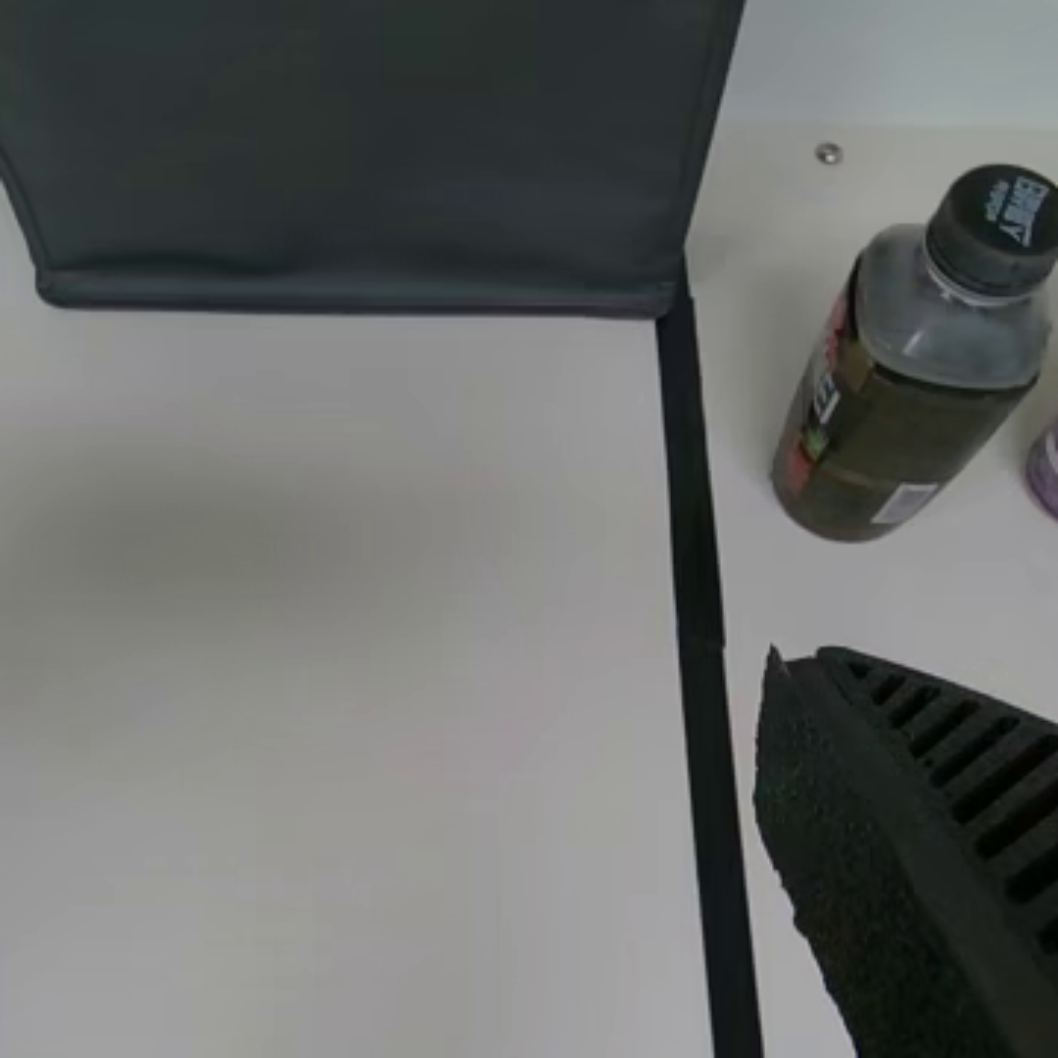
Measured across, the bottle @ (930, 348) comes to 0.069 m.
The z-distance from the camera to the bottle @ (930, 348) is 0.383 m.
